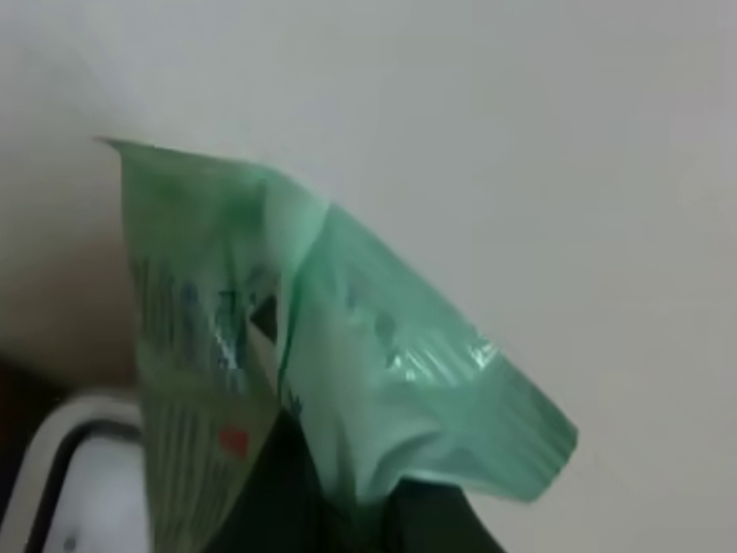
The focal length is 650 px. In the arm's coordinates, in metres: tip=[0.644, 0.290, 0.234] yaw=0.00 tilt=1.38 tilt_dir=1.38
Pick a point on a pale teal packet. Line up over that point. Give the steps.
Pale teal packet: pixel (413, 405)
Spot straight below the gripper: (337, 451)
Offset right in the picture ≈ -0.006 m (as if seen from straight overhead; perspective puts the point's pixel right of the landing spot)
Offset up in the picture ≈ -0.004 m
Picture right, in the arm's axes = (cos(yaw), sin(yaw)) = (cos(0.00), sin(0.00)) = (1.000, 0.000)
Picture up, in the arm's axes = (-sin(yaw), cos(yaw)) = (0.000, 1.000)
Move = offset right · picture right + offset up · picture up = -0.006 · (1.000, 0.000) + (-0.004) · (0.000, 1.000) = (-0.006, -0.004) m
Goal = tip + move = (0.644, 0.290) + (-0.006, -0.004) = (0.638, 0.286) m
Length of the move = √((-0.006)² + (-0.004)²) = 0.007 m
Lined up to begin with (within 0.02 m)? 0.007 < 0.02, so yes
